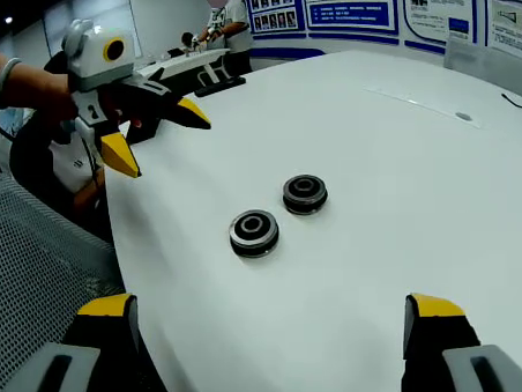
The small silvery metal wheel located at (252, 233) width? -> about 4.1 cm
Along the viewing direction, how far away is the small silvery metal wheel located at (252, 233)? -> about 19.8 cm
